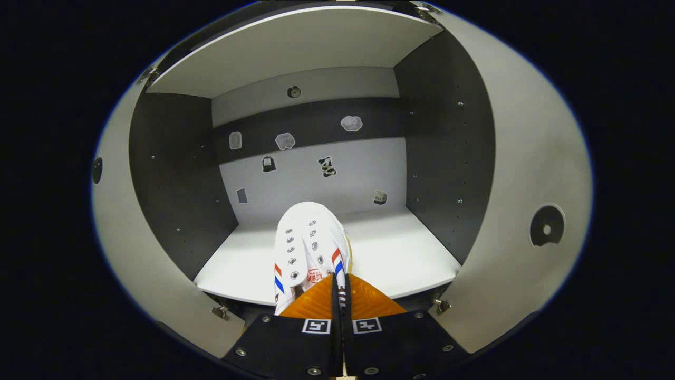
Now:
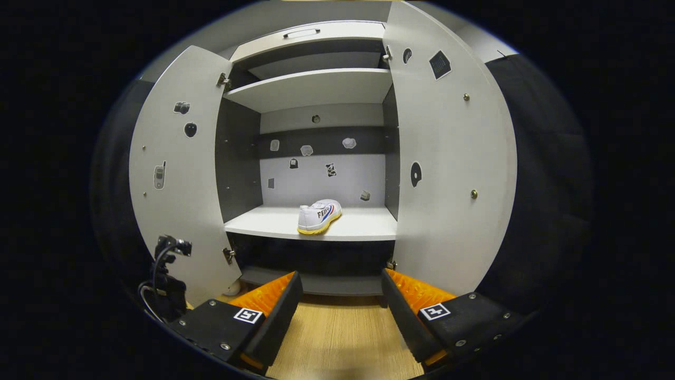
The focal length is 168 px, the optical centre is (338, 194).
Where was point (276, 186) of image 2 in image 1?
[250, 199]
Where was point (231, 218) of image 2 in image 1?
[202, 266]
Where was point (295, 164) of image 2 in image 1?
[271, 165]
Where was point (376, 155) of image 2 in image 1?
[393, 140]
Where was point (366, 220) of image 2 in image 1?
[396, 247]
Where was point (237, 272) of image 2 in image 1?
[239, 324]
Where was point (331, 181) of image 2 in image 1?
[328, 182]
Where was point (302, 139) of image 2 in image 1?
[277, 124]
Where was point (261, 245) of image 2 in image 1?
hidden
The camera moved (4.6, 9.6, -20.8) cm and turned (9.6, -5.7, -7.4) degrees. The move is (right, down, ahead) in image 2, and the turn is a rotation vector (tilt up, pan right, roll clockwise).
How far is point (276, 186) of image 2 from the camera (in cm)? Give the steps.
Same point in image 1: (250, 199)
Lens distortion: too large to triangulate
Depth ~ 64.7 cm
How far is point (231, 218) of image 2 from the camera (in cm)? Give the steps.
Same point in image 1: (202, 266)
Lens distortion: too large to triangulate
Depth ~ 45.0 cm
